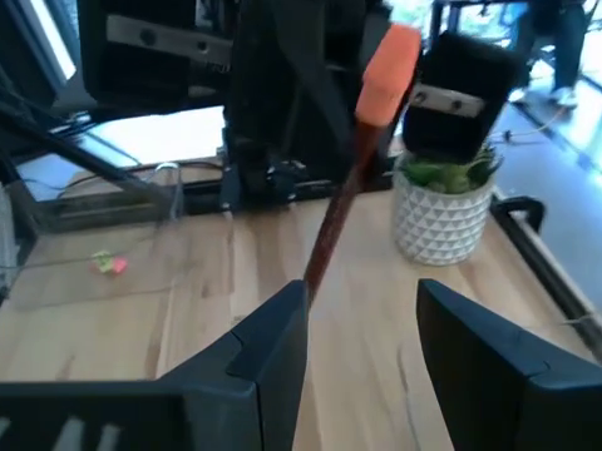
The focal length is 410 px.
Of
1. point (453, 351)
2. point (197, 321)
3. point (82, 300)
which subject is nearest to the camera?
point (453, 351)

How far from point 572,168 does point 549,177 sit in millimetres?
178

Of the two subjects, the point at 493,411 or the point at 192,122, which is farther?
the point at 192,122

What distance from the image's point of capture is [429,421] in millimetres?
409

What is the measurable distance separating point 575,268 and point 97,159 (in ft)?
5.973

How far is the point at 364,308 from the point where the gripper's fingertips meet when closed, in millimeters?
430

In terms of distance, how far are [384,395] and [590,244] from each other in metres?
1.796

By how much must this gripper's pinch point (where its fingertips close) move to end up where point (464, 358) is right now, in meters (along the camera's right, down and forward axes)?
(0.013, 0.006, -0.033)

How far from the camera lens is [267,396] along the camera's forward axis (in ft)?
0.205

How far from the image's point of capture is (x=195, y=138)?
901 mm

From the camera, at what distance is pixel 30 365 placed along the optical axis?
0.503 meters

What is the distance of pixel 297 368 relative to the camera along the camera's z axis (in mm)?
87

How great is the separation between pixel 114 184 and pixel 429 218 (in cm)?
47.5

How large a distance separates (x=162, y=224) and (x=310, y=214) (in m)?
0.243

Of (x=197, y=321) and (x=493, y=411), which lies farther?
(x=197, y=321)

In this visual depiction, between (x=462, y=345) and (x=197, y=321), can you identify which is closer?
(x=462, y=345)

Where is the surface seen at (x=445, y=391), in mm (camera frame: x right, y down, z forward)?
(31, 36, 85)

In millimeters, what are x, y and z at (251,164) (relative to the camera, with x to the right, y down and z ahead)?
(-78, -98, 665)

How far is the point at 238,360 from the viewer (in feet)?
0.211

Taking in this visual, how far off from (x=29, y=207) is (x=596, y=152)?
109.70 inches

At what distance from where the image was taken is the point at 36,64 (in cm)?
276.5

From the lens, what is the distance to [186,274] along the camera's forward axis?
1.950 ft

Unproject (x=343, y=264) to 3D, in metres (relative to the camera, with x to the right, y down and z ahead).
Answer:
(0.061, 0.057, 0.584)

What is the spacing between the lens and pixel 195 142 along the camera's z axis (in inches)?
34.87

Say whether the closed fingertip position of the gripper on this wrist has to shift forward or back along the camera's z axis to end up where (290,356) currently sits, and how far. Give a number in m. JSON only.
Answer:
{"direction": "back", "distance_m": 0.031}

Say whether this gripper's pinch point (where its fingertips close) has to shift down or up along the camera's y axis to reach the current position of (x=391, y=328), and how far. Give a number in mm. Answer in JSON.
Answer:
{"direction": "down", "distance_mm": 109}

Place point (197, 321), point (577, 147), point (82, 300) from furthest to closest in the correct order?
point (577, 147), point (82, 300), point (197, 321)
